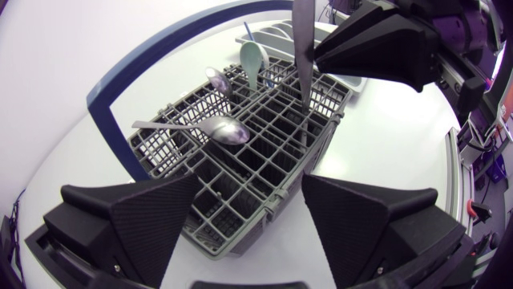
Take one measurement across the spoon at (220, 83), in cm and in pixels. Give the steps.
Actual size ~ 3.6 cm
Edges: (208, 66), (230, 96)
Size in pixels = sqrt((230 - 208)**2 + (96 - 66)**2) = 37 px
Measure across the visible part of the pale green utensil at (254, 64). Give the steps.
Actual size ~ 2.2 cm
Edges: (242, 68), (262, 62)
Size in pixels = sqrt((262 - 242)**2 + (68 - 62)**2) = 21 px
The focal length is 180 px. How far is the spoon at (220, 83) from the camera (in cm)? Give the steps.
Depth = focal length * actual size / size in pixels = 180 * 3.6 / 37 = 17.5 cm
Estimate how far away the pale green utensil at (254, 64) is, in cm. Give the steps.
Depth = focal length * actual size / size in pixels = 180 * 2.2 / 21 = 18.9 cm
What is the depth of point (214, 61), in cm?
49.9
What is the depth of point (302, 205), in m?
0.222
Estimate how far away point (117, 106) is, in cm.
40.5
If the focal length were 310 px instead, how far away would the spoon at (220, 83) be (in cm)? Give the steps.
Depth = focal length * actual size / size in pixels = 310 * 3.6 / 37 = 30.2 cm
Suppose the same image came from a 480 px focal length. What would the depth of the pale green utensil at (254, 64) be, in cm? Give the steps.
Depth = focal length * actual size / size in pixels = 480 * 2.2 / 21 = 50.3 cm
